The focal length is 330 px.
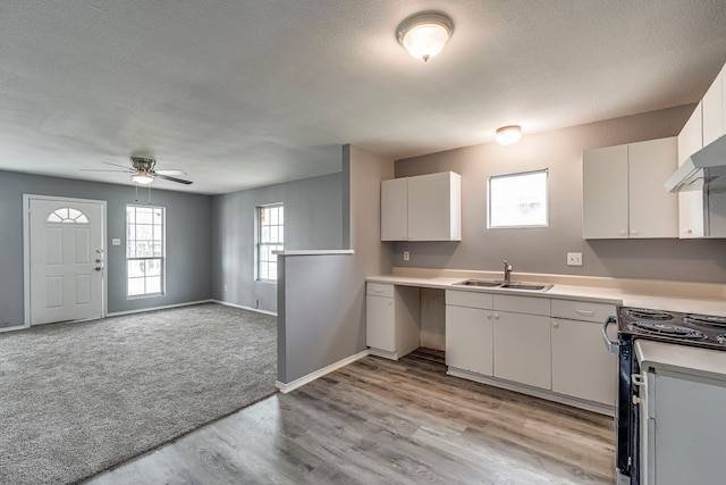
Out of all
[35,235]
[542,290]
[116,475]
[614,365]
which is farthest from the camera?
[35,235]

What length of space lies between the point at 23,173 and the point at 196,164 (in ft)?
9.44

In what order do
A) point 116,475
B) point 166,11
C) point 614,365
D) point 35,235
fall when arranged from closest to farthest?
point 166,11
point 116,475
point 614,365
point 35,235

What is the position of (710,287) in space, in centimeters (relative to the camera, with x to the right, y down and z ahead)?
(257, 34, 247)

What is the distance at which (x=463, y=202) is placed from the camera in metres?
3.71

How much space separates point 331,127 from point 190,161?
236cm

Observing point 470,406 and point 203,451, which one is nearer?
point 203,451

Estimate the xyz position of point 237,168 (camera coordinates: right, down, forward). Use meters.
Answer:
(-1.82, -1.07, 4.85)

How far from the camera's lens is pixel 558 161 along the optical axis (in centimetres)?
313

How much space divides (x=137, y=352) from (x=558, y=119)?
504 cm

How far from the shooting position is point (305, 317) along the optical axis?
311 centimetres

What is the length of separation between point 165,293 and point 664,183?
24.9 feet

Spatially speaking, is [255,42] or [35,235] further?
[35,235]

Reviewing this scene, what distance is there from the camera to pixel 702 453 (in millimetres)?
1089

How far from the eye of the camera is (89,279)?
223 inches

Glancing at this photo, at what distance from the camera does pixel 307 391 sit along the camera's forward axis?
2893 mm

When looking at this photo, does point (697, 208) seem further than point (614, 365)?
No

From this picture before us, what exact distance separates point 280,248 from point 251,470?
4554 mm

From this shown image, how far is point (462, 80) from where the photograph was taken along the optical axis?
7.31ft

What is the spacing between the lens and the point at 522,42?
1.81 m

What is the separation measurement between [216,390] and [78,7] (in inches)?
108

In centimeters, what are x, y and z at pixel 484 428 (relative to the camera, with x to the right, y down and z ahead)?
(84, 128, 229)

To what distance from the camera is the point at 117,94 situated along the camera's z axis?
7.95 ft
